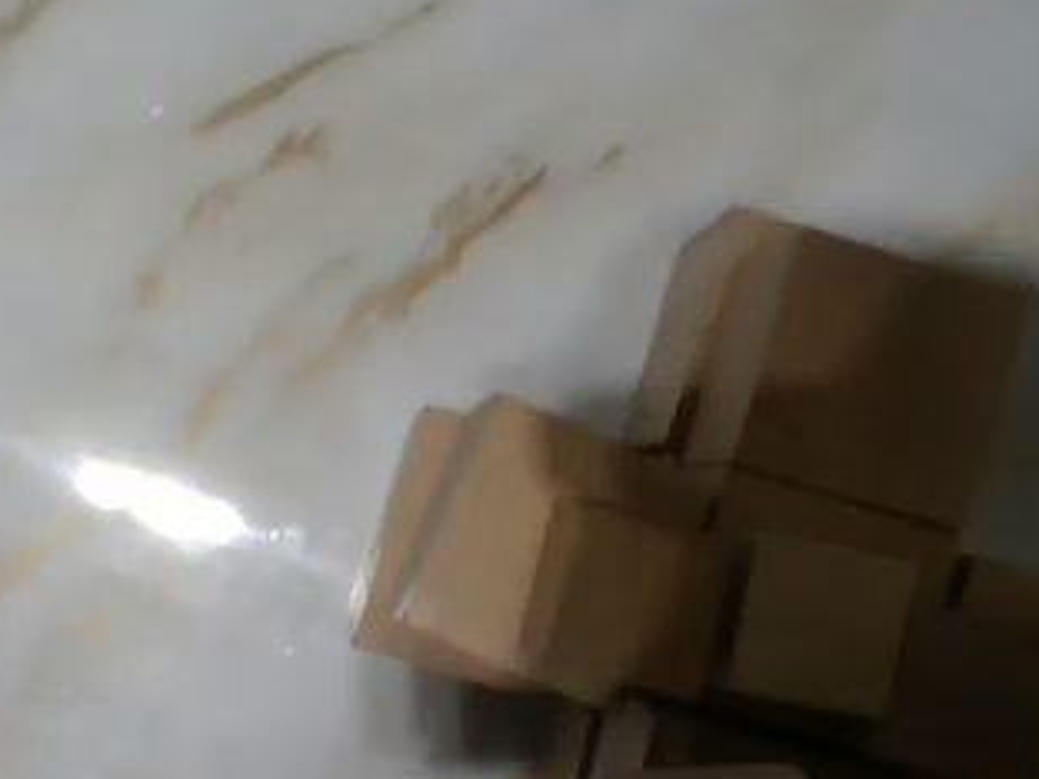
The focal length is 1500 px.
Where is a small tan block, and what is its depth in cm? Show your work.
Position in the image: (824, 604)
Opposite edges: (739, 610), (902, 645)
Size in pixels = √((902 - 739)² + (645 - 610)²) = 167 px
Real size ≈ 3.0 cm
Distance from the camera = focal length × real size / size in pixels = 1500 × 3.0 / 167 = 26.9 cm
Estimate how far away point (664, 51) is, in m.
0.407
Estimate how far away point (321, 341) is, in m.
0.400
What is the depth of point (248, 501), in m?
0.399
